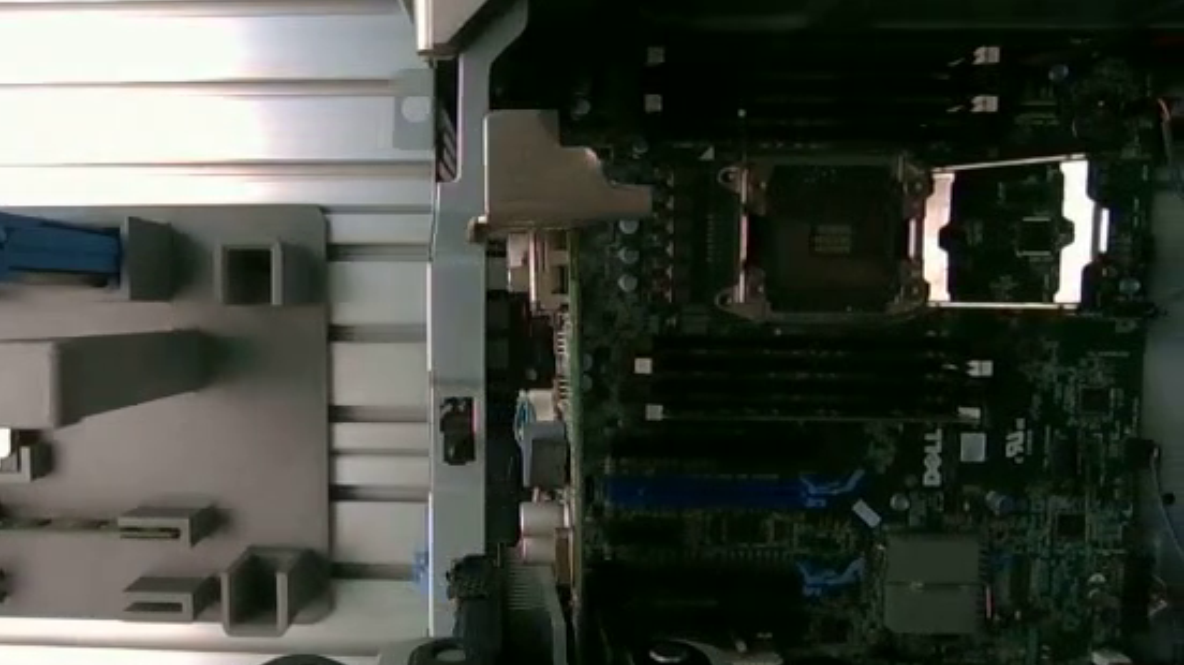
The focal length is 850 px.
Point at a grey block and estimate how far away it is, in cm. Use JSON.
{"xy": [41, 385], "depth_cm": 27.6}
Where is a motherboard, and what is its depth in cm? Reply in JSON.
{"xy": [852, 367], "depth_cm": 38.2}
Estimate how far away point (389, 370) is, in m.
0.41
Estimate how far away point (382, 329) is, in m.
0.41
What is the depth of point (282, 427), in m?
0.42
